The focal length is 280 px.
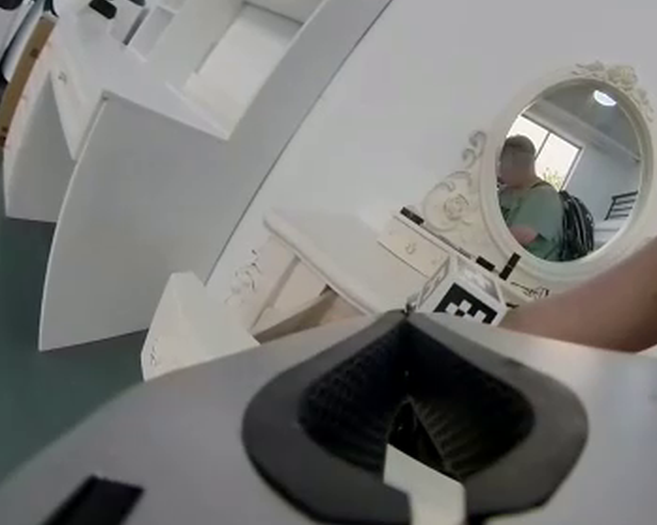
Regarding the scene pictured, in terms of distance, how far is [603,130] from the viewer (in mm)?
530

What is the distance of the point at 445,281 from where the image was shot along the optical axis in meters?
0.246

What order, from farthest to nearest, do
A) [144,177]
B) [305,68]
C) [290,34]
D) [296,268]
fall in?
1. [290,34]
2. [305,68]
3. [144,177]
4. [296,268]

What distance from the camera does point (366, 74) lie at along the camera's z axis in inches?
31.77

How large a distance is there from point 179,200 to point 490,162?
884 millimetres

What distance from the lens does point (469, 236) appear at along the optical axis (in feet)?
2.371

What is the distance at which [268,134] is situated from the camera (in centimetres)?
86.0

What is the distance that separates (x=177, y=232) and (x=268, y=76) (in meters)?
0.541

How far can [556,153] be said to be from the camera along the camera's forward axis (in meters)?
0.604

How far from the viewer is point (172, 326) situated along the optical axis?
0.858ft

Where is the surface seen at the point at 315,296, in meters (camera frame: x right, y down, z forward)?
(-0.022, 0.056, 0.494)

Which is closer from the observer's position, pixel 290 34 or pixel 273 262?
pixel 273 262

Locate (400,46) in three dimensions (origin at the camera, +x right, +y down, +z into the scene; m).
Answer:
(0.216, -0.718, 0.744)

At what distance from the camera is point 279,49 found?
941mm

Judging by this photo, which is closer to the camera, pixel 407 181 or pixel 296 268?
pixel 296 268

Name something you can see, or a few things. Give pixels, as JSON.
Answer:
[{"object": "oval mirror", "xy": [571, 174]}]

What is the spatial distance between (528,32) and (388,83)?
51.7cm

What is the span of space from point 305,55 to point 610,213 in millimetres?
1045
